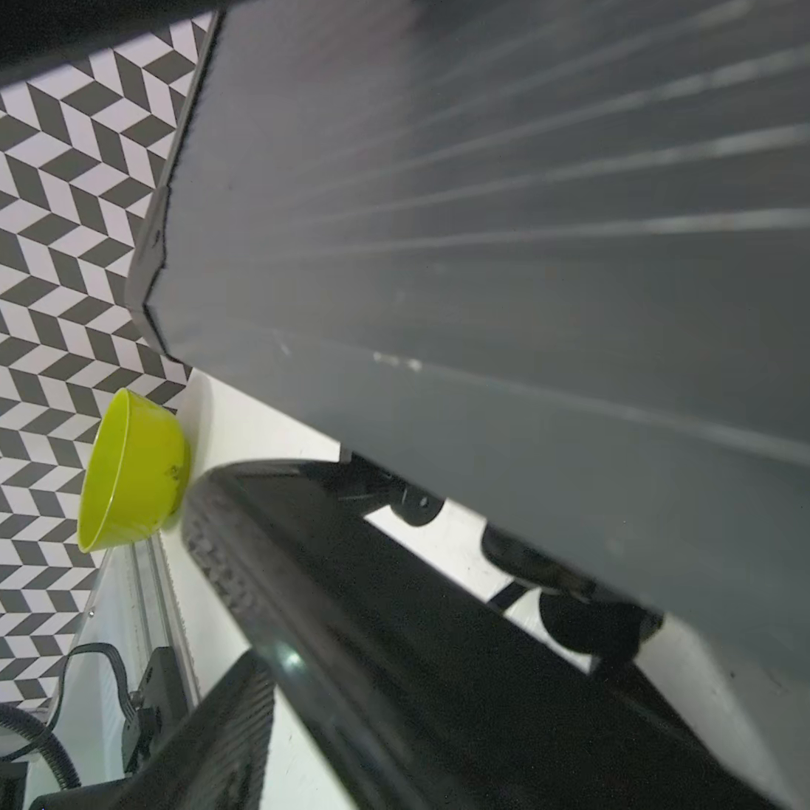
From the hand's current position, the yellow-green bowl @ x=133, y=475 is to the left.
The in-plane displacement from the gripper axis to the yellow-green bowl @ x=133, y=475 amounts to 17.5 centimetres to the left and 11.7 centimetres down.
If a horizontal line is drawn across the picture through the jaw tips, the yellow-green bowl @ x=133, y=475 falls above it.
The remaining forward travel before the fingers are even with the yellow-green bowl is 21.1 centimetres.
